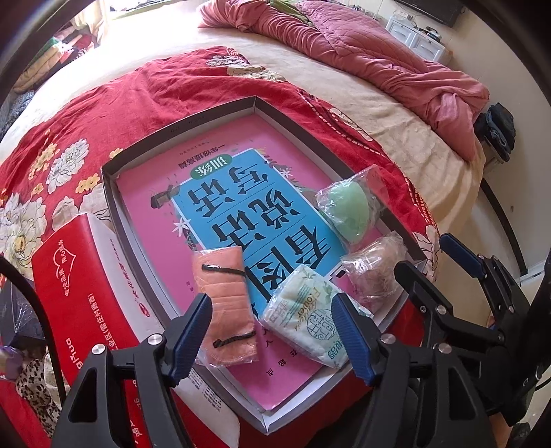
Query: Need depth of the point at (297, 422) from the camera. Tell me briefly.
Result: The depth is 13.4cm.
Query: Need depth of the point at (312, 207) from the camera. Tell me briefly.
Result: The depth is 21.5cm.
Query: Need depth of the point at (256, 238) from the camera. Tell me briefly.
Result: The depth is 19.3cm.
